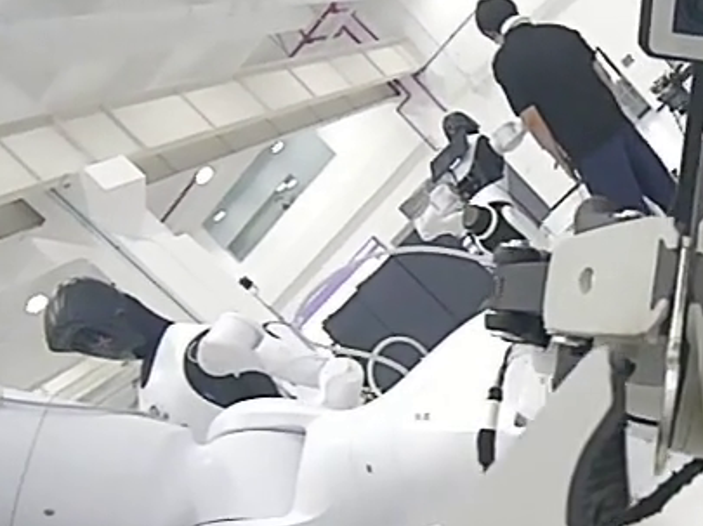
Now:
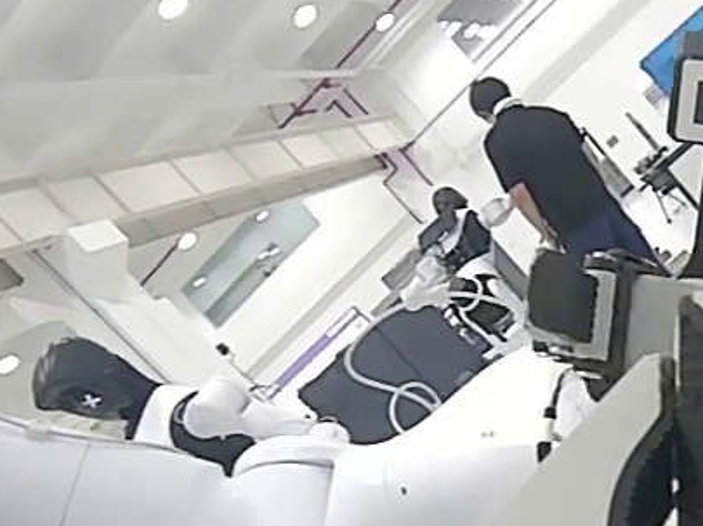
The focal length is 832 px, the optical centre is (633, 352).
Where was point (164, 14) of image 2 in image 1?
out of view
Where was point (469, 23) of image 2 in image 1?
out of view
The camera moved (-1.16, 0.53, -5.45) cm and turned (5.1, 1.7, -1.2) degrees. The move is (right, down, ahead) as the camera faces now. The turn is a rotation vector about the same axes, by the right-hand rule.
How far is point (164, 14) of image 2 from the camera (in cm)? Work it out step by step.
Same point in image 1: out of view, so can't triangulate
Estimated depth ≈ 501.4 cm
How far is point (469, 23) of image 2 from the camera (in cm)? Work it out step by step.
Same point in image 1: out of view, so can't triangulate
Estimated depth ≈ 650.8 cm
